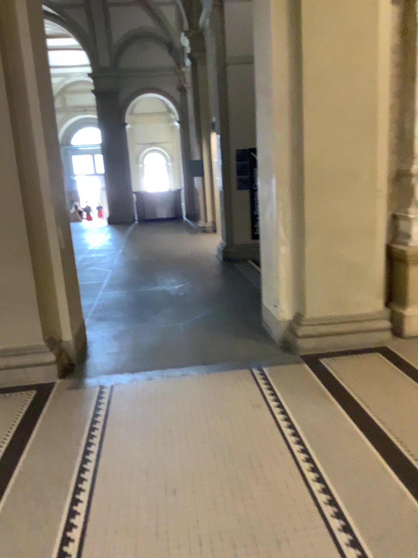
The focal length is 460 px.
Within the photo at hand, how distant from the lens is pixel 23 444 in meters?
2.72

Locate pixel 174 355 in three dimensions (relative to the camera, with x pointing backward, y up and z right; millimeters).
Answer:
(-3936, -704, -290)

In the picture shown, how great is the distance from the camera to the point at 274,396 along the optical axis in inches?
120

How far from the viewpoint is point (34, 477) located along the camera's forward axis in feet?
7.88

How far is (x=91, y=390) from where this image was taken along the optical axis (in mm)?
3373

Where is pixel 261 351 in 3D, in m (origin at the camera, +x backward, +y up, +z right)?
(-3.94, -0.67, 0.45)

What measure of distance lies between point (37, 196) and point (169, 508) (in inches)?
90.8

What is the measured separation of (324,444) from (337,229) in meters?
1.73

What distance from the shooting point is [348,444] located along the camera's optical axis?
2480 mm

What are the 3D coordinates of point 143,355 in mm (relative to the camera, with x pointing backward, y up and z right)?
(-3980, -712, -557)

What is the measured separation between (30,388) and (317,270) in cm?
238

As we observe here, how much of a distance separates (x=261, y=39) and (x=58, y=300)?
2666 millimetres

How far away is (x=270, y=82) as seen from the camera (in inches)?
139

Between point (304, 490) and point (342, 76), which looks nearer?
point (304, 490)

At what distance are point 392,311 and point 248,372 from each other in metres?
1.42

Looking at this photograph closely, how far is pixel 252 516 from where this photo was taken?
202 cm

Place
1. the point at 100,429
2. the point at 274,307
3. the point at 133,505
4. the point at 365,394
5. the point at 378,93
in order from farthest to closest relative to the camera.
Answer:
the point at 274,307, the point at 378,93, the point at 365,394, the point at 100,429, the point at 133,505

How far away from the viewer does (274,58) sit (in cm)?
349

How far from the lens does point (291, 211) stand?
3.73 metres

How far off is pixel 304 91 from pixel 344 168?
0.64m

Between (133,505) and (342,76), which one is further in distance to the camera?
(342,76)

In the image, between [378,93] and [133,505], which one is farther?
[378,93]

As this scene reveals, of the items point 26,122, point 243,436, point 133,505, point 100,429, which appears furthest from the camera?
point 26,122
